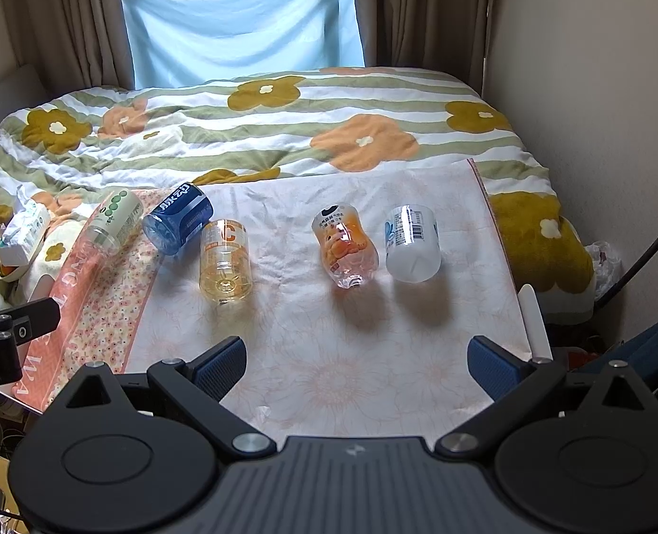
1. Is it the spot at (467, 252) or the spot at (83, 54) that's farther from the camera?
the spot at (83, 54)
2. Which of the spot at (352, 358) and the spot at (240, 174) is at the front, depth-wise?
the spot at (352, 358)
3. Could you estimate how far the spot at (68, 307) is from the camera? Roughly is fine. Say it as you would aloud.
forty centimetres
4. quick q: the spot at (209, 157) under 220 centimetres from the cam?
yes
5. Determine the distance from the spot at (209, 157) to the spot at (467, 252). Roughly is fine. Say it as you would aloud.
seventy-eight centimetres
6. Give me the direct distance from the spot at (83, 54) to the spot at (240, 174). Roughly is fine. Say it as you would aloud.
one hundred twenty-one centimetres
